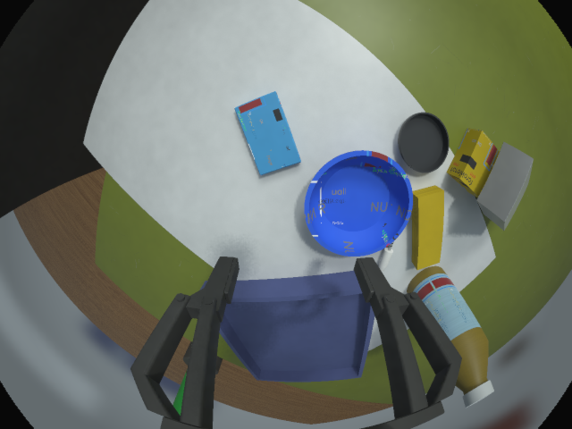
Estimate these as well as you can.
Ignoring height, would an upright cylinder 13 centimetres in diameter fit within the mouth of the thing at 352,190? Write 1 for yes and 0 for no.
0
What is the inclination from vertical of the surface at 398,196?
roughly 35°
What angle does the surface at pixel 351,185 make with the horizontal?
roughly 0°
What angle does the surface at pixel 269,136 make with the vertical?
roughly 90°
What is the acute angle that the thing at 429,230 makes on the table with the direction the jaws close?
roughly 71°
